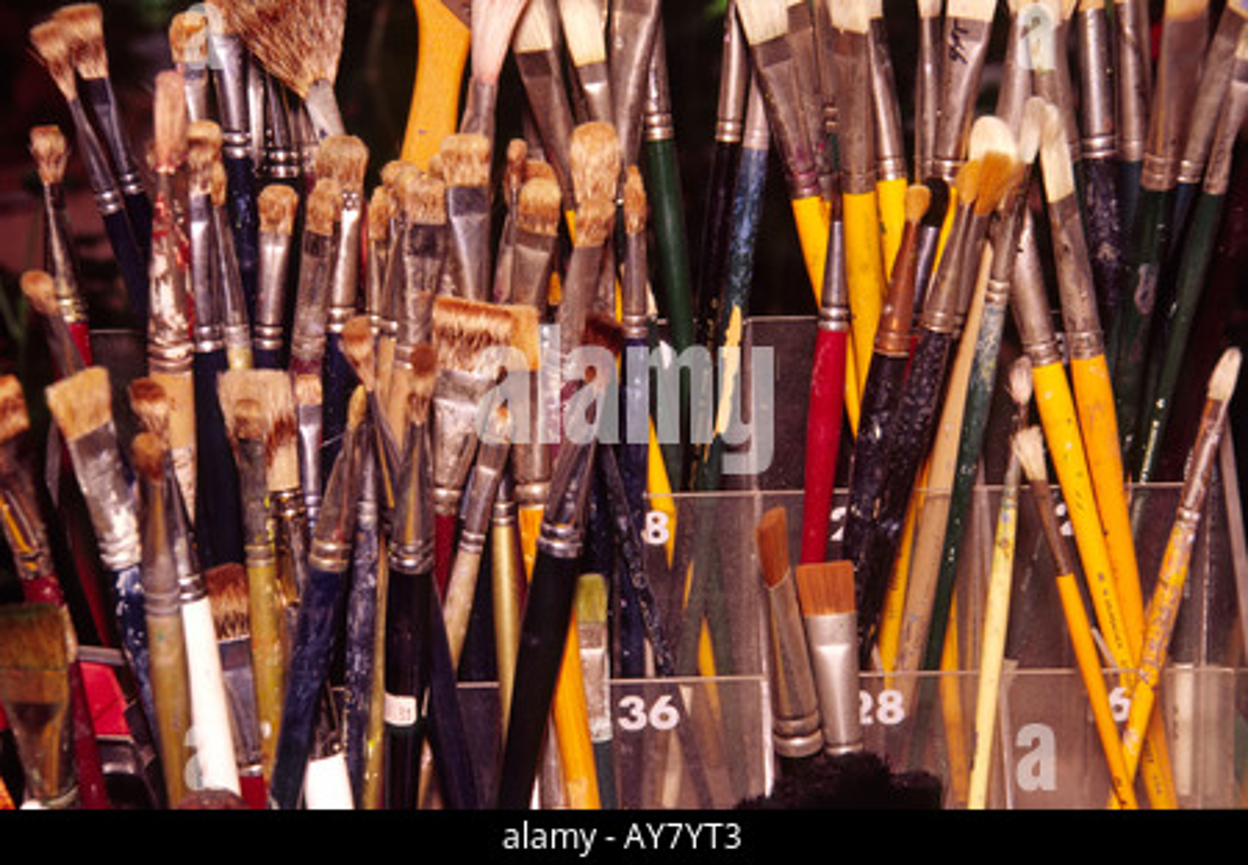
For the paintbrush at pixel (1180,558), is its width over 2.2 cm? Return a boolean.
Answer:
False
